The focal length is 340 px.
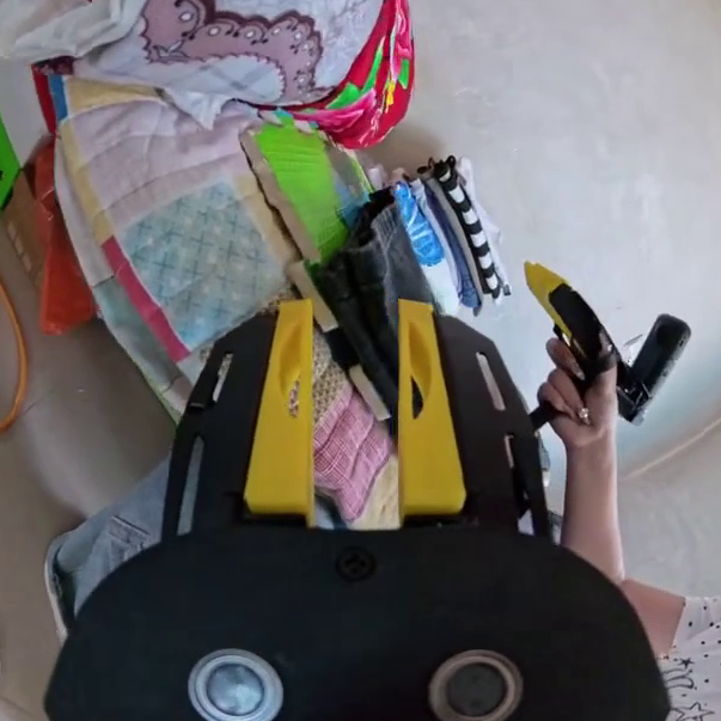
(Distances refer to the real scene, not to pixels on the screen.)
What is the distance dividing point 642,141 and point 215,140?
6.030ft

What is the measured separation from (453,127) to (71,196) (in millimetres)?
1425

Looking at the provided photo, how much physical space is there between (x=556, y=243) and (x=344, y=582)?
69.01 inches

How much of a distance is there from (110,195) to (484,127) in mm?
1453

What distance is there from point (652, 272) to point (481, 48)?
4.811 feet

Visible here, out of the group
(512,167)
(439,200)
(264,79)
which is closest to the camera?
(264,79)

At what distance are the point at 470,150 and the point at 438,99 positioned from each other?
26.4 cm

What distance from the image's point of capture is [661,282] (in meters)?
1.414

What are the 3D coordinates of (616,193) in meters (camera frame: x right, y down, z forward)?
(1.253, -0.749, 1.204)

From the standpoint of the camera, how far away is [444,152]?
1.235 metres

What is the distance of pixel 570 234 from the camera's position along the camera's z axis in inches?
53.79

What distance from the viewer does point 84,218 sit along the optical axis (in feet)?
0.923

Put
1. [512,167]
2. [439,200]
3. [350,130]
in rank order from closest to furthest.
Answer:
[350,130] → [439,200] → [512,167]

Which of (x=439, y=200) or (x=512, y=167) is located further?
(x=512, y=167)

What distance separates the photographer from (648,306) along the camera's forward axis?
150.3cm

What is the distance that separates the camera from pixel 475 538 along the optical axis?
5.6cm

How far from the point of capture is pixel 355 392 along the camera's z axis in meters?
0.507

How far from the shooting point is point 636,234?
1297 mm

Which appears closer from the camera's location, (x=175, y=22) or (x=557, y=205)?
(x=175, y=22)

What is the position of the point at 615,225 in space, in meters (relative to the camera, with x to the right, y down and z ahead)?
(1.281, -0.615, 1.295)

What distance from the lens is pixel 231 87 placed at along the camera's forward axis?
291mm

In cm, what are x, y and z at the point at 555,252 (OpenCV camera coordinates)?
(96.0, -49.3, 142.6)

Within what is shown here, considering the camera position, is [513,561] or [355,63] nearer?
[513,561]
